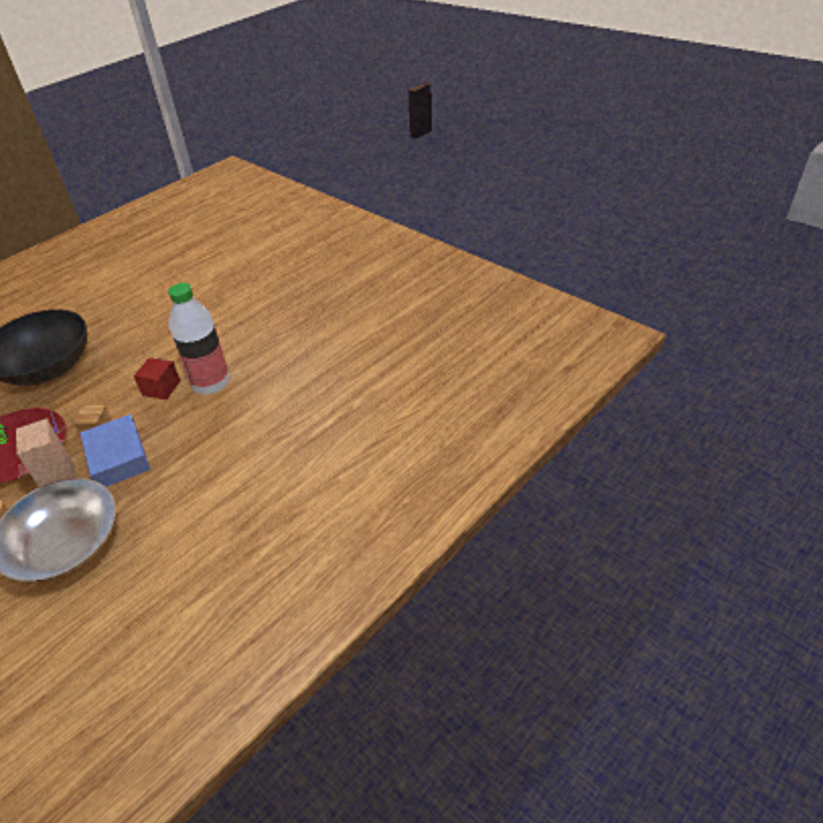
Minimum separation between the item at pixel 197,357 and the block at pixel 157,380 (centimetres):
1.6
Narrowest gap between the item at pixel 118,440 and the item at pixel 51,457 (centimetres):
2.2
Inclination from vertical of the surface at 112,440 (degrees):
90
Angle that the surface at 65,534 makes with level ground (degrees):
0
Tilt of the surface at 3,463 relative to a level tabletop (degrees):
0
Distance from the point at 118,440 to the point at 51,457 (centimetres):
8.8
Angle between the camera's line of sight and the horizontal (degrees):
45
